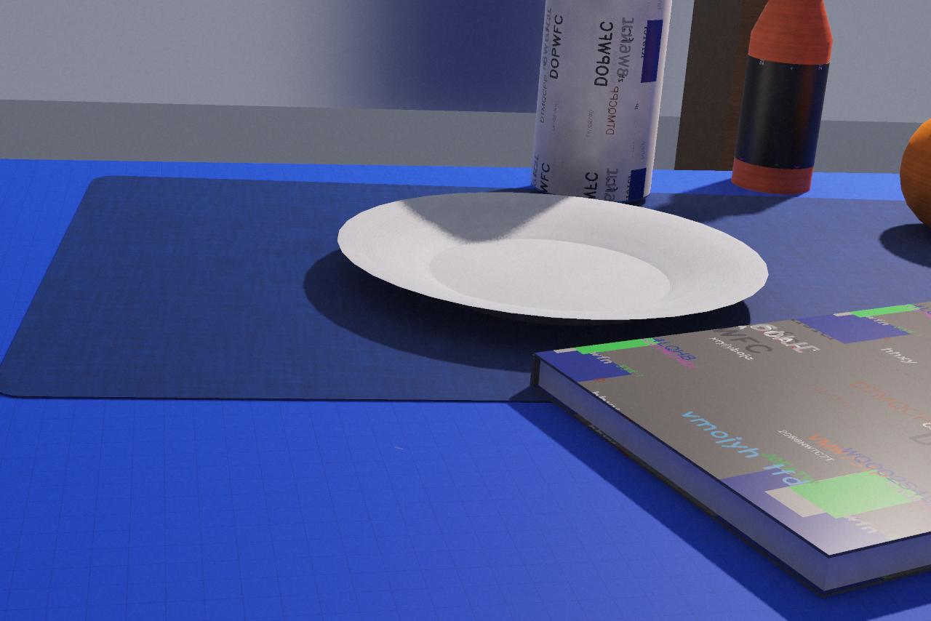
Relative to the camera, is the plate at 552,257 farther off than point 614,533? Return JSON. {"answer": true}
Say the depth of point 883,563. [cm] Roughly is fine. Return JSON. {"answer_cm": 37}
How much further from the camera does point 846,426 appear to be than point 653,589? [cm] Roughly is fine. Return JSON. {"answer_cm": 8}
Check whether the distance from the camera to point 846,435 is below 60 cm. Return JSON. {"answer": true}
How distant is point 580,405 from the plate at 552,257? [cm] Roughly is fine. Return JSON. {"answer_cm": 17}
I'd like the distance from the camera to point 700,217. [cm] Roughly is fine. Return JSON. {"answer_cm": 73}
